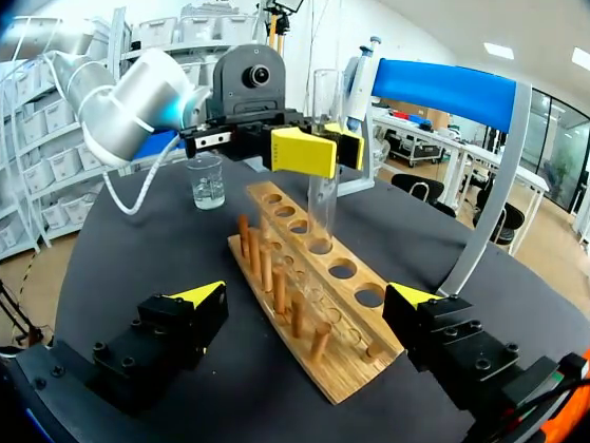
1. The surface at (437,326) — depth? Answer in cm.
about 6.1 centimeters
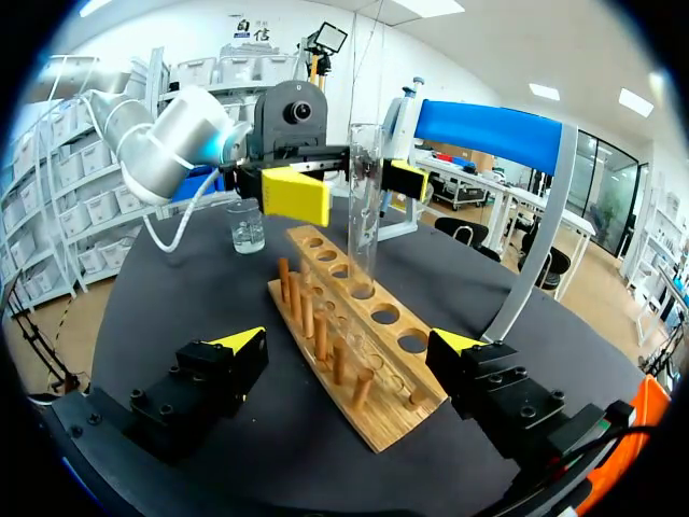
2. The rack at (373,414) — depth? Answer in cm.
about 15.0 centimeters
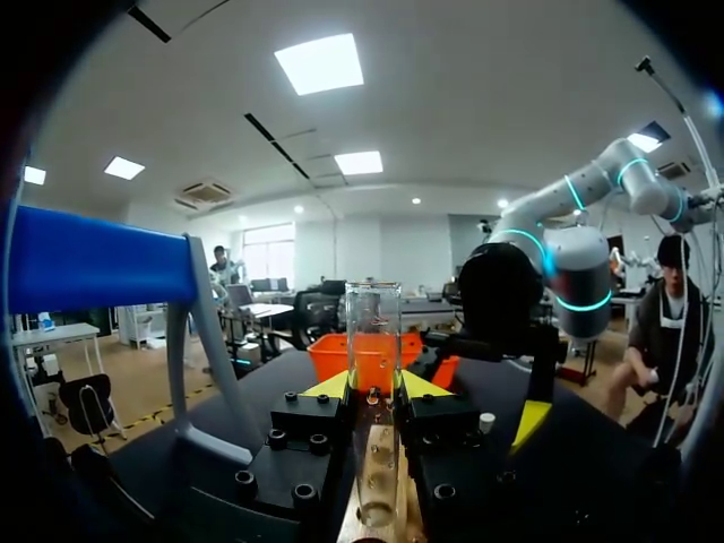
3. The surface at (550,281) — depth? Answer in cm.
about 28.7 centimeters
